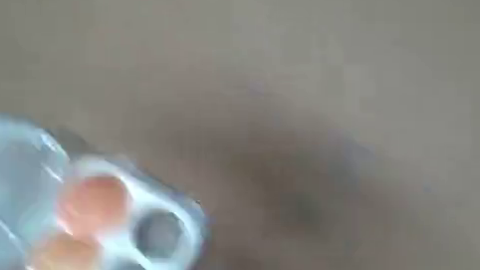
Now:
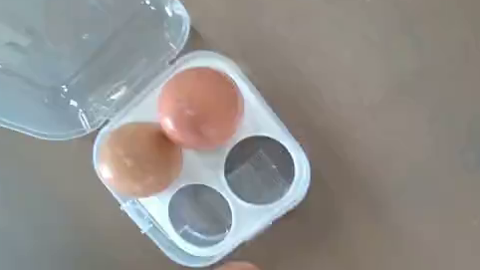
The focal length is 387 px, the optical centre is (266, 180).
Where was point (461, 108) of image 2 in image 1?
[308, 129]
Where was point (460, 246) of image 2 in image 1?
[360, 241]
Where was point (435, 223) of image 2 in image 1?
[330, 228]
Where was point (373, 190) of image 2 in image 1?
[268, 218]
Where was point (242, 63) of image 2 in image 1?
[128, 154]
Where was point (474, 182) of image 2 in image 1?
[347, 184]
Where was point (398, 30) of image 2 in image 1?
[234, 88]
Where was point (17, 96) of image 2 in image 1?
out of view
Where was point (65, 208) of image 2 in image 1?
out of view
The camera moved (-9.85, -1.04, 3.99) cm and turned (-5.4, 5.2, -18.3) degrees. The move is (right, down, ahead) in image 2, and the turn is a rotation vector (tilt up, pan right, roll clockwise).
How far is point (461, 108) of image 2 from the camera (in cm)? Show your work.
Match in image 1: (308, 129)
Lens distortion: small
Without the rotation = (308, 129) rotated by (5.4, -5.2, 18.3) degrees = (293, 103)
Shift in x = 293 - 461 = -168 px
Pixels from centre = 293 - 266 = 27 px
Depth = (focal length * move right - pixels from centre * move ahead) / shift = (387 * (-9.85) - 27 * 3.99) / (-168) = (-3811.95 - 107.73) / (-168) = -3919.68 / (-168) = 23.3 cm
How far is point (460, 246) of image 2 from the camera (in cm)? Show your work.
Match in image 1: (360, 241)
Lens distortion: small
Without the rotation = (360, 241) rotated by (5.4, -5.2, 18.3) degrees = (306, 224)
Shift in x = 306 - 460 = -154 px
Pixels from centre = 306 - 266 = 40 px
Depth = (focal length * move right - pixels from centre * move ahead) / shift = (387 * (-9.85) - 40 * 3.99) / (-154) = (-3811.95 - 159.6) / (-154) = -3971.55 / (-154) = 25.8 cm
